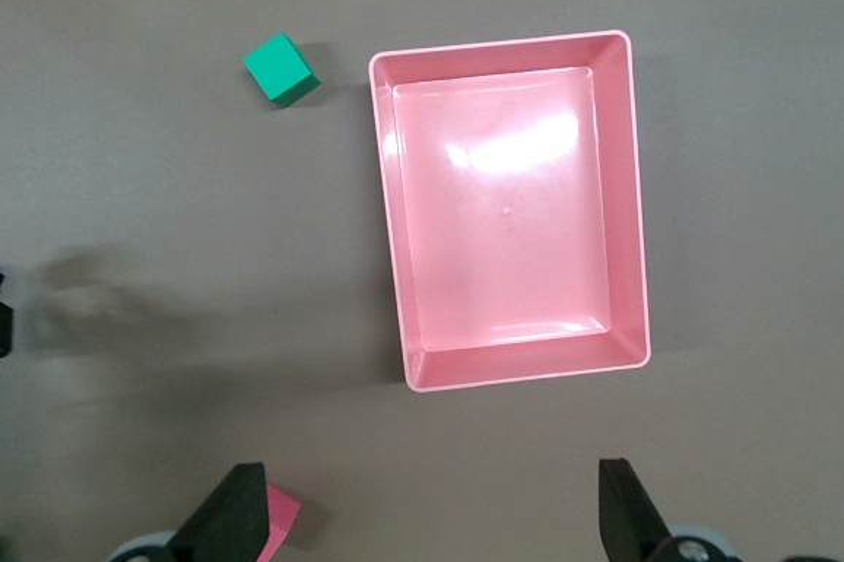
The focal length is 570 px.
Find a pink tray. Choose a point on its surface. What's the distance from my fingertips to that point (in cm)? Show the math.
Where the fingertips would meet: pixel (433, 469), depth ≈ 16.4 cm
Pink tray: pixel (511, 159), depth ≈ 61.9 cm
Forward = object depth - fingertip depth = 61.9 - 16.4 = 45.5 cm
Right of the fingertips ≈ 5.6 cm
Down from the fingertips ≈ -17.3 cm
Straight-line distance = √(forward² + right² + down²) = √(45.5² + 5.6² + (-17.3)²) = 49.0 cm
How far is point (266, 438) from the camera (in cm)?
65.3
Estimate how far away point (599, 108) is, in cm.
60.5
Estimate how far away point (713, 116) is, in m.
0.619
